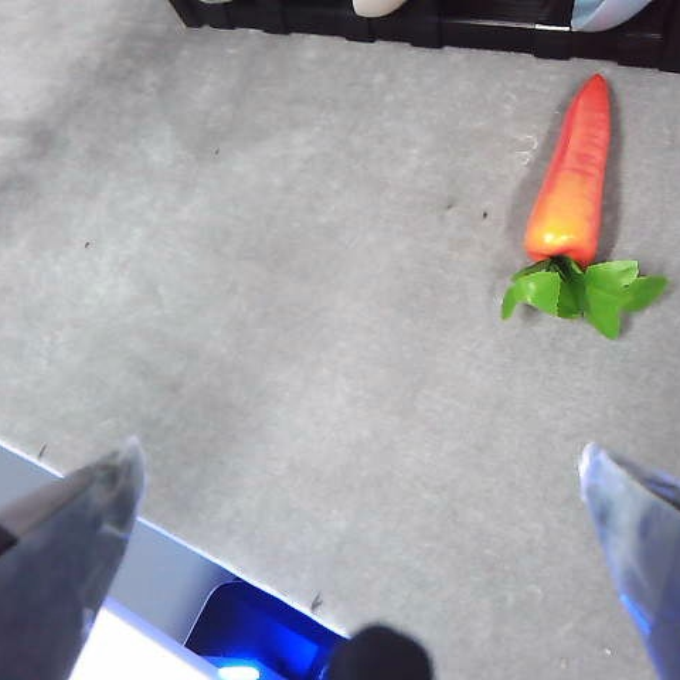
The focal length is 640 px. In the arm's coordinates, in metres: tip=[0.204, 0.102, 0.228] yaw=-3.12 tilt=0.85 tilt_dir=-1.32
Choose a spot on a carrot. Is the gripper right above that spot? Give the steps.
Carrot: pixel (565, 286)
Where the gripper would land: (472, 573)
Offset right in the picture ≈ 0.061 m
Offset up in the picture ≈ 0.135 m
Picture right, in the arm's axes = (cos(yaw), sin(yaw)) = (cos(-3.12), sin(-3.12)) = (-1.000, -0.022)
Picture up, in the arm's axes = (-sin(yaw), cos(yaw)) = (0.022, -1.000)
Move = offset right * picture right + offset up * picture up = 0.061 * (-1.000, -0.022) + 0.135 * (0.022, -1.000) = (-0.058, -0.136) m
Goal = tip + move = (0.204, 0.102) + (-0.058, -0.136) = (0.146, -0.034) m
Distance to move = sqrt((-0.058)^2 + (-0.136)^2) = 0.148 m
Lined up (within 0.02 m)? 0.148 >= 0.02, so no
